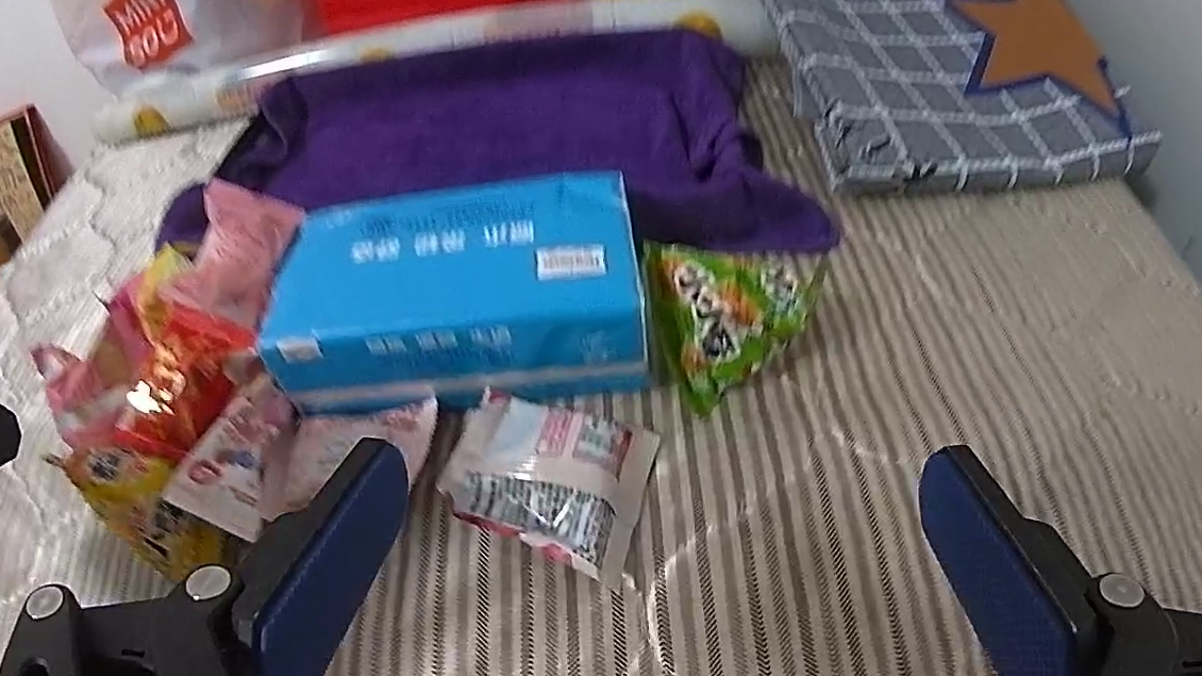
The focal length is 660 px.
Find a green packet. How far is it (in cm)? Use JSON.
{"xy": [729, 306], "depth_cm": 25.1}
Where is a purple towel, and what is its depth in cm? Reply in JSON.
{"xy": [488, 117], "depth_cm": 43.5}
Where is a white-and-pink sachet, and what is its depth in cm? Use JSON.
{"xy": [554, 477], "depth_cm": 21.7}
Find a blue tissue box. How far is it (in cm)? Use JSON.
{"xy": [456, 277], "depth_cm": 24.2}
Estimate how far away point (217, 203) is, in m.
0.257
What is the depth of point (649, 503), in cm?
23.5
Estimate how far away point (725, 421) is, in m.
0.261
